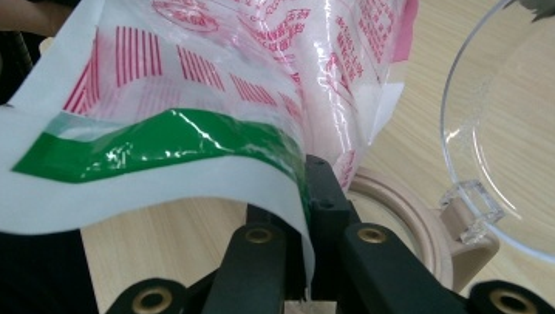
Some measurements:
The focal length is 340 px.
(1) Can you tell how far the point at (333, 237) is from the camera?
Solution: The distance between the lens and the point at (333, 237) is 8.0 centimeters.
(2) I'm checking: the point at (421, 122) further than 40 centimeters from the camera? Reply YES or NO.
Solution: NO
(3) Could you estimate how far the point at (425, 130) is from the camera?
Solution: From the lens, the point at (425, 130) is about 30.0 centimeters away.
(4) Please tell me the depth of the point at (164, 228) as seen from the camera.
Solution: In this image, the depth of the point at (164, 228) is roughly 23.7 centimeters.
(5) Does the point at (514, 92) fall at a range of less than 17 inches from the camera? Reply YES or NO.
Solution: YES
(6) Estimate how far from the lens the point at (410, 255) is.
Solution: From the lens, the point at (410, 255) is about 6.7 centimeters away.
